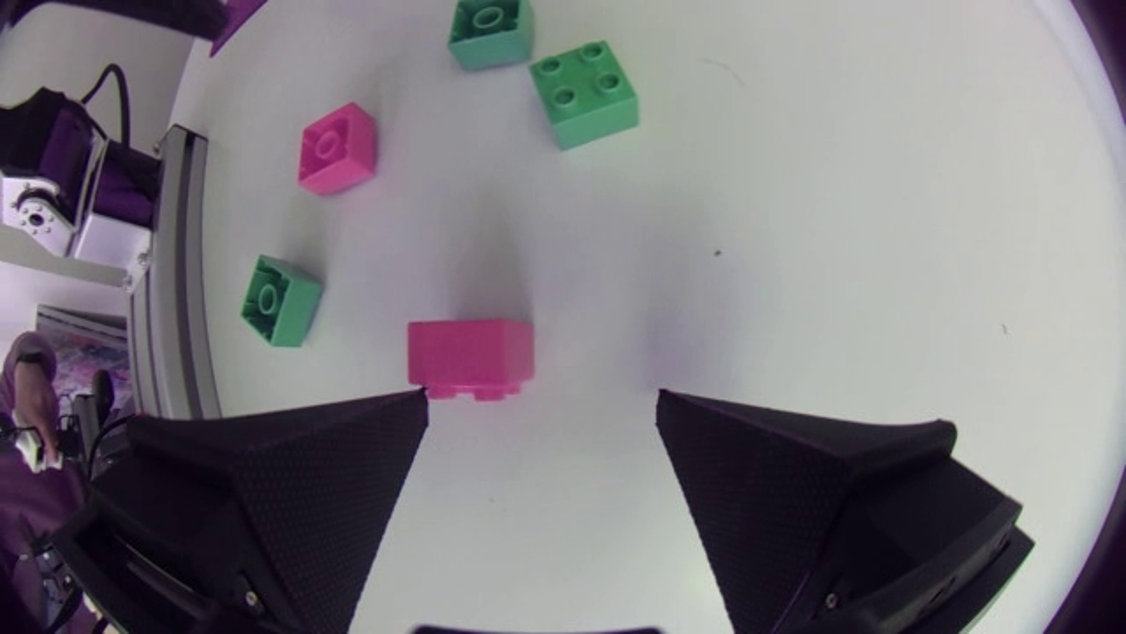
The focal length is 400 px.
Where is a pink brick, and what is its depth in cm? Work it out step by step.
Pixel: (470, 358)
Endpoints: (471, 321), (471, 393)
Apparent size = 393 - 321 = 72 px
Actual size: about 2.0 cm
Depth = focal length * actual size / apparent size = 400 * 2.0 / 72 = 11.1 cm
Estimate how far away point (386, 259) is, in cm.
15.5
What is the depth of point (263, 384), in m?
0.17
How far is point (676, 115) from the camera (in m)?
0.14
